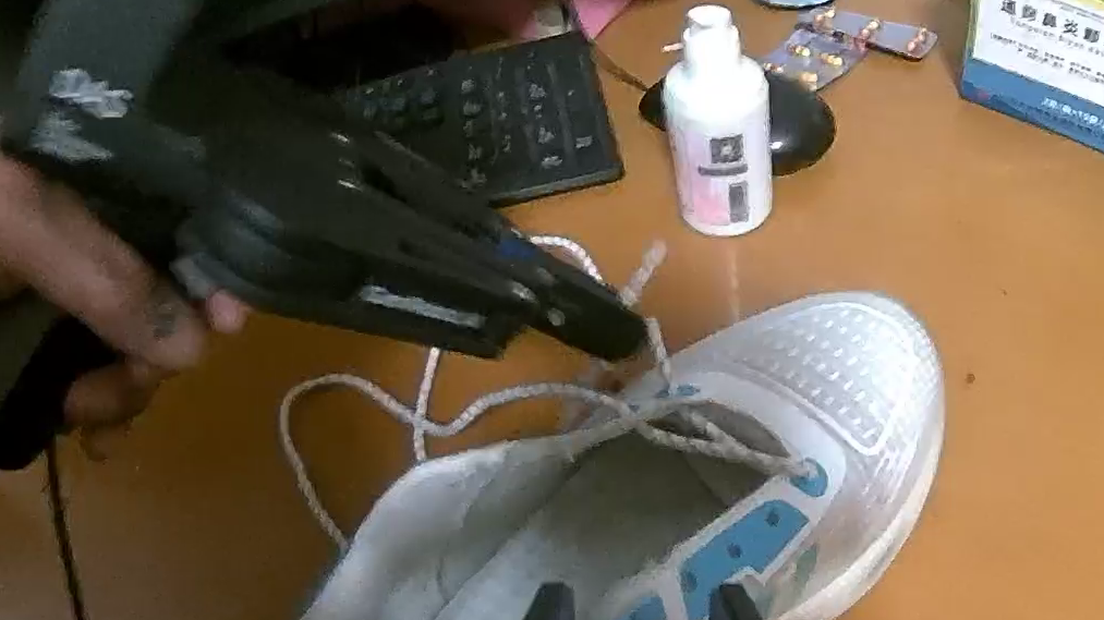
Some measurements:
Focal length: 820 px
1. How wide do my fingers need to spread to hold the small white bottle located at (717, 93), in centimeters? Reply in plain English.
Somewhere near 4.5 centimeters.
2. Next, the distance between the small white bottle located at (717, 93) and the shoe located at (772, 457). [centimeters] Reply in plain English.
Around 16.9 centimeters.
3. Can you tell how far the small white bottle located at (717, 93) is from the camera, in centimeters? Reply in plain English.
About 32.0 centimeters.
